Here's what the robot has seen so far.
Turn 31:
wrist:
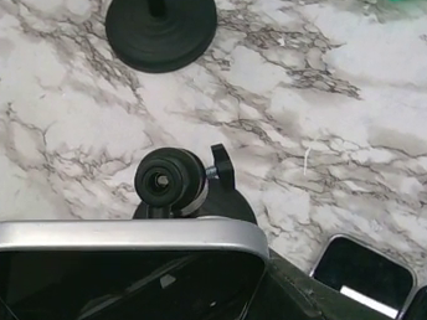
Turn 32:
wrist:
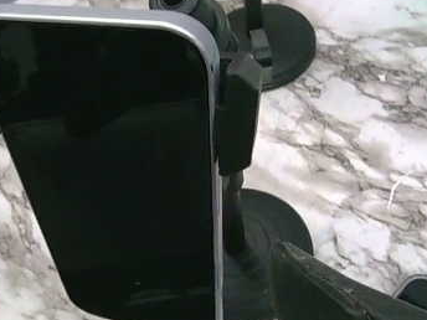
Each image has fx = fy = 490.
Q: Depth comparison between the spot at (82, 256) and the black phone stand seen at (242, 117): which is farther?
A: the spot at (82, 256)
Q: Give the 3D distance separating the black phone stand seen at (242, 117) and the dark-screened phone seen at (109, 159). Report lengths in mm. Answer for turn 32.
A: 43 millimeters
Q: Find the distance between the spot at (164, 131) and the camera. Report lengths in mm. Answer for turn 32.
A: 131 millimeters
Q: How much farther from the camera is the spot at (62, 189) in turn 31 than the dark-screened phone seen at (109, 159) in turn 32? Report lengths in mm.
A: 306 millimeters
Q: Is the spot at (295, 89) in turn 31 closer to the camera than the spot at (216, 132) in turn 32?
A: no
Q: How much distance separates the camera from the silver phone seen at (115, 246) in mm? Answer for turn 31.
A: 103 millimeters
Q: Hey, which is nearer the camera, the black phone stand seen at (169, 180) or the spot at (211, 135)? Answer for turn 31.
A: the black phone stand seen at (169, 180)
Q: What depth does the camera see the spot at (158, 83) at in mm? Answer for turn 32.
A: 122 millimeters
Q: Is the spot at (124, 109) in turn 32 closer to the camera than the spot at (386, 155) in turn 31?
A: yes
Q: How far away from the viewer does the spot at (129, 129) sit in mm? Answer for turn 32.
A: 133 millimeters
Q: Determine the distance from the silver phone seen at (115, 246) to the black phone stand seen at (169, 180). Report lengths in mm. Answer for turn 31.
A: 80 millimeters
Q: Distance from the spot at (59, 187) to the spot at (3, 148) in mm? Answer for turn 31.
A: 76 millimeters
